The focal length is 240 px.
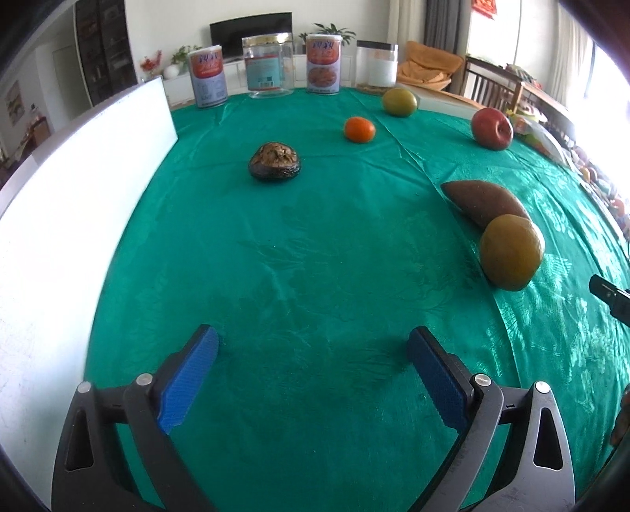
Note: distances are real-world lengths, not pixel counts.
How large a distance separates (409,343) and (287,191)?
140mm

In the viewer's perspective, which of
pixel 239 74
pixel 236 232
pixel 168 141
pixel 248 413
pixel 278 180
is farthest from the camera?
pixel 239 74

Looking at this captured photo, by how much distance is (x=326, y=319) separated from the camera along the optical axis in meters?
0.12

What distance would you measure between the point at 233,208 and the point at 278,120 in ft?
0.60

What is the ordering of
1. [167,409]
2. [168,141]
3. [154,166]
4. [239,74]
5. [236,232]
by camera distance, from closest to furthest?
1. [167,409]
2. [236,232]
3. [154,166]
4. [168,141]
5. [239,74]

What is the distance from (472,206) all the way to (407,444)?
16.2 cm

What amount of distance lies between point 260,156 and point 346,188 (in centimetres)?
7.4

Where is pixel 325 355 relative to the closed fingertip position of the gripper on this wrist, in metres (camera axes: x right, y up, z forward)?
(0.007, -0.011, -0.020)

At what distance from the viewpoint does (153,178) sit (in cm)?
21.1

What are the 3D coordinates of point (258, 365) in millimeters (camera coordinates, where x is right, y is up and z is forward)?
(-25, -50, 107)

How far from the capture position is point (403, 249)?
14.9 cm

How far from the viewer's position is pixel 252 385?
0.10 meters

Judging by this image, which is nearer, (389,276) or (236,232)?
(389,276)

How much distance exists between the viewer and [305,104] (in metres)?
0.33

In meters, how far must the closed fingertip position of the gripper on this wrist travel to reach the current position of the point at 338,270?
0.03

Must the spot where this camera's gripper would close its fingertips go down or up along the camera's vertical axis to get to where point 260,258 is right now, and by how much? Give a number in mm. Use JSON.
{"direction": "up", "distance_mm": 36}

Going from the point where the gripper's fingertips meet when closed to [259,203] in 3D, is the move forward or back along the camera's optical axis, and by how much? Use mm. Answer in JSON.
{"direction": "forward", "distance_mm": 46}

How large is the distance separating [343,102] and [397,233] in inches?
11.93

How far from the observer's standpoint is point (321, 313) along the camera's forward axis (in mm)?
124

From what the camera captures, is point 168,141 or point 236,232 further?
point 168,141

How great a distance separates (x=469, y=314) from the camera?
12.0 cm

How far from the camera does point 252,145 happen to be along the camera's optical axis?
0.779ft

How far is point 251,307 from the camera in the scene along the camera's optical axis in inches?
4.96

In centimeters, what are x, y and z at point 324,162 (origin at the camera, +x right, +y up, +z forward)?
(1.1, 9.0, 21.1)

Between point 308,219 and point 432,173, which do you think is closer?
point 308,219

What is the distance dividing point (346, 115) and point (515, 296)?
299 millimetres

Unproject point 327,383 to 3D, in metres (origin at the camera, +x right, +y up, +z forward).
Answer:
(0.007, -0.057, 0.102)
